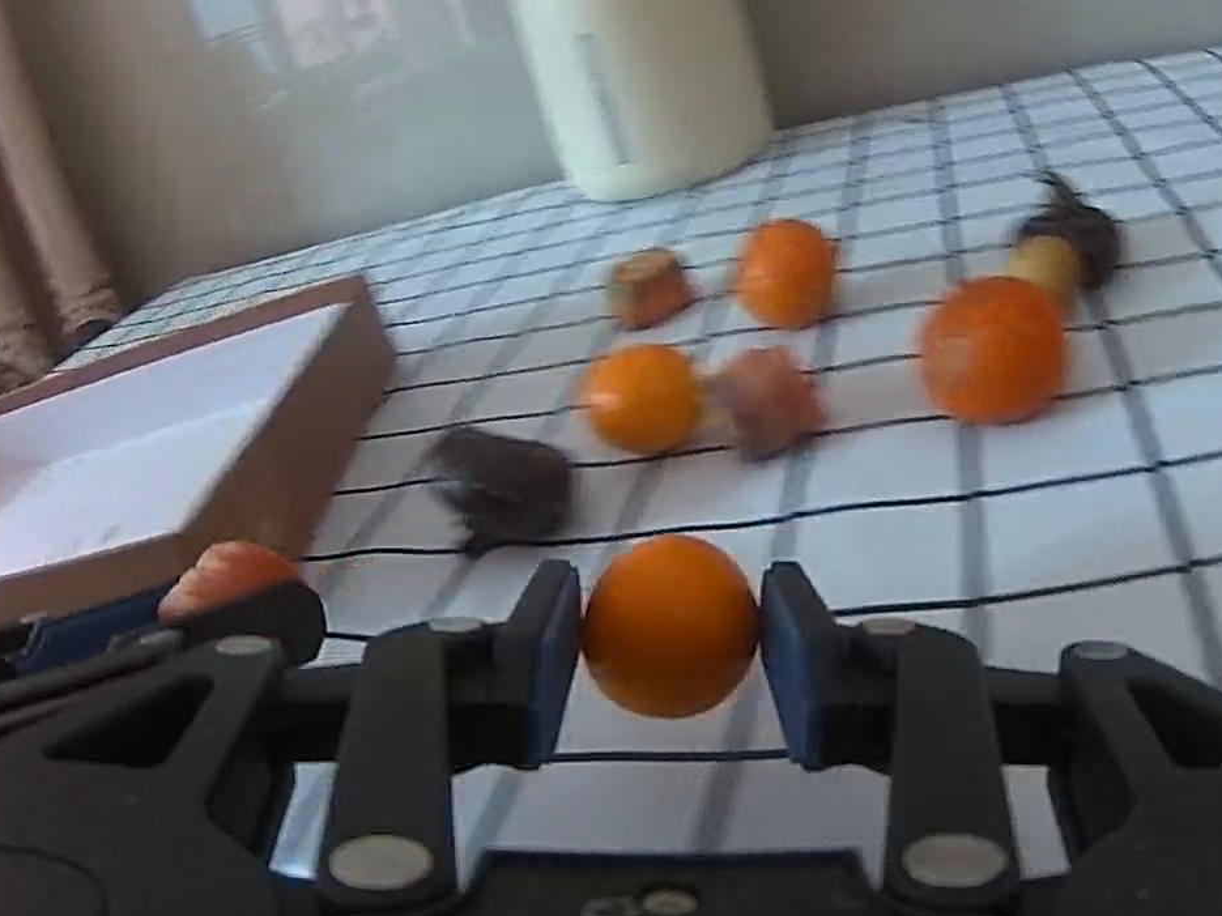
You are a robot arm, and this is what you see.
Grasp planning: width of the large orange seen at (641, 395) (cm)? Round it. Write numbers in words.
three centimetres
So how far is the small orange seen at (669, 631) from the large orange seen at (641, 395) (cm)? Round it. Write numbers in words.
sixteen centimetres
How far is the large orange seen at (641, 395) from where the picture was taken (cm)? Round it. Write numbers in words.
twenty-eight centimetres
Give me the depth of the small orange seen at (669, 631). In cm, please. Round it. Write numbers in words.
thirteen centimetres
